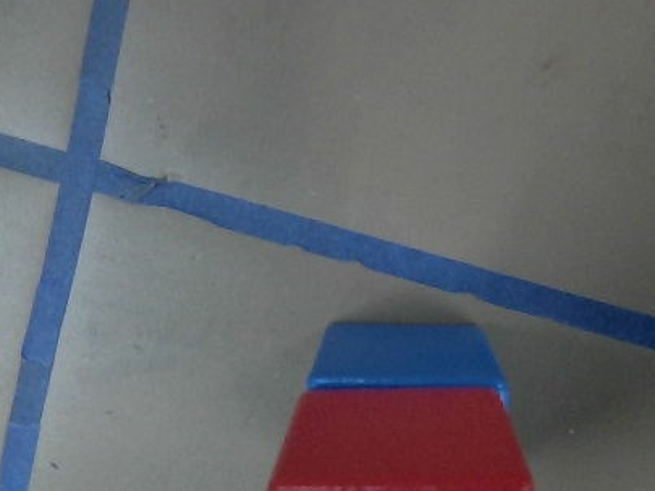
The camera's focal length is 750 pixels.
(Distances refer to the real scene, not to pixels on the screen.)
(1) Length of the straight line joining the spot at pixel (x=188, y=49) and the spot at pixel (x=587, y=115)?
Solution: approximately 0.117 m
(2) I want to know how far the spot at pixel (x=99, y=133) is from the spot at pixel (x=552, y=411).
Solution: approximately 0.161 m
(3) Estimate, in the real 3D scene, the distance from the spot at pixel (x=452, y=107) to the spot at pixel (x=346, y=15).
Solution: approximately 0.040 m
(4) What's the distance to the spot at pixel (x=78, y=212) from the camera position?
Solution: approximately 0.230 m
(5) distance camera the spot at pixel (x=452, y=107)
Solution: approximately 0.216 m
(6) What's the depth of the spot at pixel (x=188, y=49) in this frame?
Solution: approximately 0.219 m
